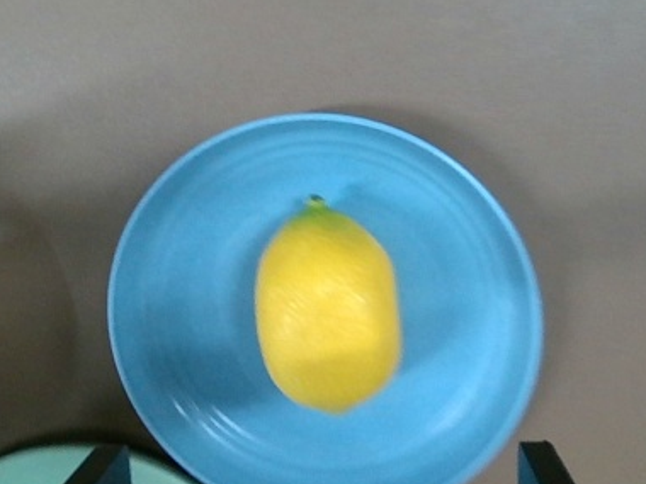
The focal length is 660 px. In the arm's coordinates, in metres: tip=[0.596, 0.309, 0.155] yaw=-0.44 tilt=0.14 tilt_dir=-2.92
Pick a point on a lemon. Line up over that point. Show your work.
Lemon: at (325, 277)
Spot straight below the gripper: (366, 318)
Offset right in the picture: about -0.016 m
Offset up in the picture: about 0.016 m
Picture right, in the arm's axes = (cos(yaw), sin(yaw)) = (cos(-0.44), sin(-0.44)) = (0.905, -0.426)
Picture up, in the arm's axes = (-sin(yaw), cos(yaw)) = (0.426, 0.905)
Move = offset right * picture right + offset up * picture up = -0.016 * (0.905, -0.426) + 0.016 * (0.426, 0.905) = (-0.008, 0.021) m
New position = tip + move = (0.596, 0.309) + (-0.008, 0.021) = (0.588, 0.330) m
Distance to move = sqrt((-0.008)^2 + 0.021^2) = 0.022 m
Lined up before moving (within 0.02 m)? 0.022 >= 0.02, so no
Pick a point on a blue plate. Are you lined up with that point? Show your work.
Blue plate: at (383, 461)
Spot straight below the gripper: (366, 318)
Offset right in the picture: about 0.001 m
Offset up in the picture: about -0.094 m
Picture right, in the arm's axes = (cos(yaw), sin(yaw)) = (cos(-0.44), sin(-0.44)) = (0.905, -0.426)
Picture up, in the arm's axes = (-sin(yaw), cos(yaw)) = (0.426, 0.905)
Move = offset right * picture right + offset up * picture up = 0.001 * (0.905, -0.426) + (-0.094) * (0.426, 0.905) = (-0.039, -0.085) m
New position = tip + move = (0.596, 0.309) + (-0.039, -0.085) = (0.557, 0.224) m
Distance to move = sqrt((-0.039)^2 + (-0.085)^2) = 0.094 m
Lined up (within 0.02 m)? 0.094 >= 0.02, so no
